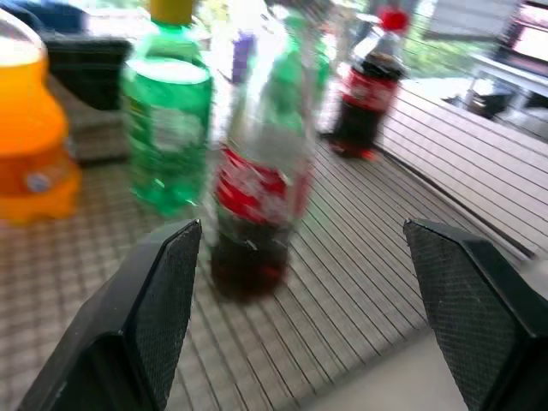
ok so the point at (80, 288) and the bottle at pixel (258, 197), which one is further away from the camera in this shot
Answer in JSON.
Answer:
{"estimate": "point at (80, 288)"}
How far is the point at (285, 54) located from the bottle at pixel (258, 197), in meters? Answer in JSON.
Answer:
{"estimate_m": 0.068}
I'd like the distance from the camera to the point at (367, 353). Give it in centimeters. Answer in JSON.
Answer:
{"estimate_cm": 20.9}
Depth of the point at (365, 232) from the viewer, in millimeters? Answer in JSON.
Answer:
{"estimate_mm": 302}
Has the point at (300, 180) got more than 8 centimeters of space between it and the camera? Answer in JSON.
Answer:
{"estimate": true}
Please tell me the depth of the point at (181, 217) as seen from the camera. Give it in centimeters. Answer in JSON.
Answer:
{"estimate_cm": 27.4}
